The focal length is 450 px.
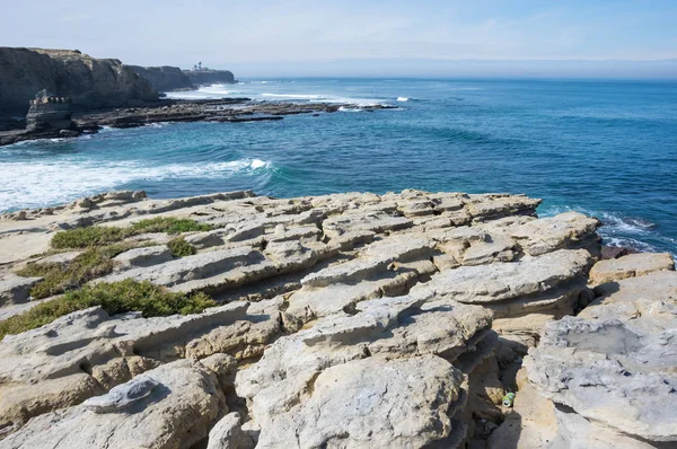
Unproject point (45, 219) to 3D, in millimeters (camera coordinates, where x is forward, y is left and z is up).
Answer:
(20844, 13428, 233)

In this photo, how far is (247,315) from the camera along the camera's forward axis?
1077cm

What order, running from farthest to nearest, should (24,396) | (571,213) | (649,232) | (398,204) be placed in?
(649,232) → (398,204) → (571,213) → (24,396)

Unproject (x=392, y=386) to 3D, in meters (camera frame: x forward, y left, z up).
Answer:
(6.69, -0.79, -2.38)

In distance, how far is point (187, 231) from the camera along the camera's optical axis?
16.3m

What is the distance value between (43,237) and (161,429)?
1351 centimetres

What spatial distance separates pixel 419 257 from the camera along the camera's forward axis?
1380 cm

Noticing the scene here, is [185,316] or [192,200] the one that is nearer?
[185,316]

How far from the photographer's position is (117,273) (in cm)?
1270

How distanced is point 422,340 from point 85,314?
24.4 feet

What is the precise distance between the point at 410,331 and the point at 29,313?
8.87m

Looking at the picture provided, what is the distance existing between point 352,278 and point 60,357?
6.57 m

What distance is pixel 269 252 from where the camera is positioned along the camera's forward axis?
45.7 ft

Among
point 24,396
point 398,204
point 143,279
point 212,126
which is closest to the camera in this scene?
point 24,396

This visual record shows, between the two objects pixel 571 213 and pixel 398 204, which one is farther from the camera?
pixel 398 204

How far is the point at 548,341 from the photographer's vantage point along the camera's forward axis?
8.22 m

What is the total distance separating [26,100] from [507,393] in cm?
9002

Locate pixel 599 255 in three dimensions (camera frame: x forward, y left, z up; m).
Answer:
(16.44, -9.45, -1.12)

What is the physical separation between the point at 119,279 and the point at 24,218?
12609mm

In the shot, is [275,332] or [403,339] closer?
[403,339]

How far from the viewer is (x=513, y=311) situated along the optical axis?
35.0ft

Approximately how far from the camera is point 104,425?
271 inches

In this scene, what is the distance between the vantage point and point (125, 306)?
10906mm
